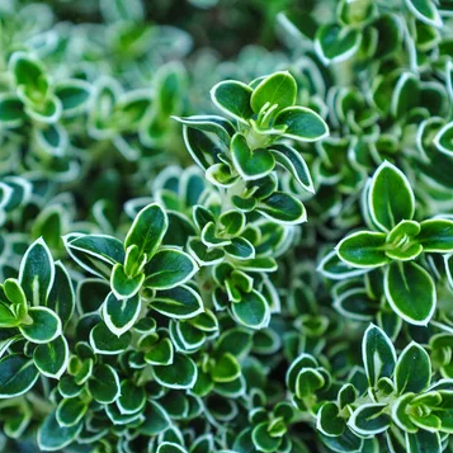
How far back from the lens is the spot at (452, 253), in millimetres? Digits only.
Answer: 340
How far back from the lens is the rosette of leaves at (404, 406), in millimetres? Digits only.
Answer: 330
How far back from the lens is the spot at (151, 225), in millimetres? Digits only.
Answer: 337
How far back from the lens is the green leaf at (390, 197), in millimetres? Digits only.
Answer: 343
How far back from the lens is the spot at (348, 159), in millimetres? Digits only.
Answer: 382
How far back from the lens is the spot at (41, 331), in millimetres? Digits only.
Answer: 331
